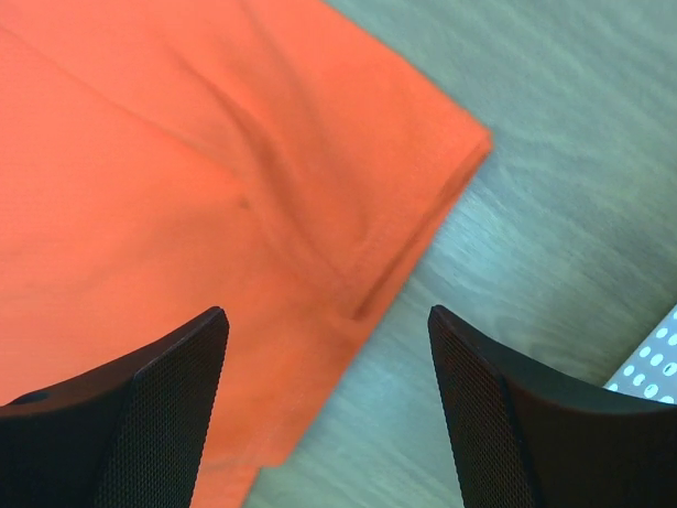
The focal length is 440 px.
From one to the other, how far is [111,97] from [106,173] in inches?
1.47

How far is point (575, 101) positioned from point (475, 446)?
0.170m

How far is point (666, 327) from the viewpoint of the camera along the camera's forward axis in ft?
0.619

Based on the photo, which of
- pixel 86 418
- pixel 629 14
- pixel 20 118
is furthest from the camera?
pixel 20 118

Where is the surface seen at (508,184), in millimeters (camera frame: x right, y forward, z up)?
(80, 206, 33)

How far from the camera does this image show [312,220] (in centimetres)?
21.5

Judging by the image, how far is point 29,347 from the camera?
0.238 m

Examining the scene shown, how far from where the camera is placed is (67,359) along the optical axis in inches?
9.32

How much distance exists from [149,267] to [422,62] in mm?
168

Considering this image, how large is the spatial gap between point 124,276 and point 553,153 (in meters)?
0.221

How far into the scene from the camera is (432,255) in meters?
0.213

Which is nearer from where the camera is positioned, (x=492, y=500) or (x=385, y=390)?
(x=492, y=500)

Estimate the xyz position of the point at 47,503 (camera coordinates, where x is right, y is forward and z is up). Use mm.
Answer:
(-44, 64, -37)

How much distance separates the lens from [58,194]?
0.736 ft

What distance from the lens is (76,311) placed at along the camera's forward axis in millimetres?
232

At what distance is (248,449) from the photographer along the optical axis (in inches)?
9.06

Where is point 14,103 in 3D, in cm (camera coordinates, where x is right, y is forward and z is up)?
(-16.3, 22.0, 7.6)

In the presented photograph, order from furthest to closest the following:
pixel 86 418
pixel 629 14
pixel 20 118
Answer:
1. pixel 20 118
2. pixel 629 14
3. pixel 86 418

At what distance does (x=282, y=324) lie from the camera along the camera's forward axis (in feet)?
0.732

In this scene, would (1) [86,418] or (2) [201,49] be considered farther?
(2) [201,49]

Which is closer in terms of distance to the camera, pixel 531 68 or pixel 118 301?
pixel 531 68

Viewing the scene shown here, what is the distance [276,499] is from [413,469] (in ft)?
0.256
